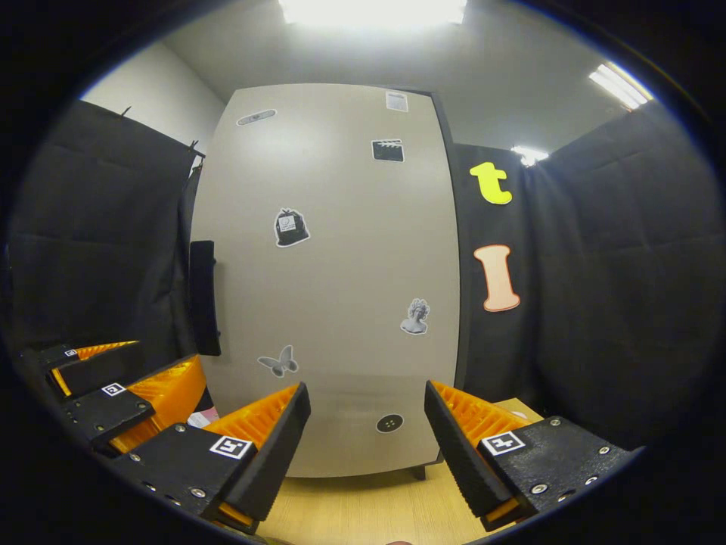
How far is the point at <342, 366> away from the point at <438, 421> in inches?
7.2 inches

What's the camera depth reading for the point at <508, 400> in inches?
25.4 inches

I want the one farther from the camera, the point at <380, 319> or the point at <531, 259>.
The point at <531, 259>

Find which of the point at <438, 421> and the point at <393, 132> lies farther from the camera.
The point at <393, 132>

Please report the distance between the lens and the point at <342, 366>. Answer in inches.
10.7 inches

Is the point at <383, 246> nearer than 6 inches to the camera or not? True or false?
False

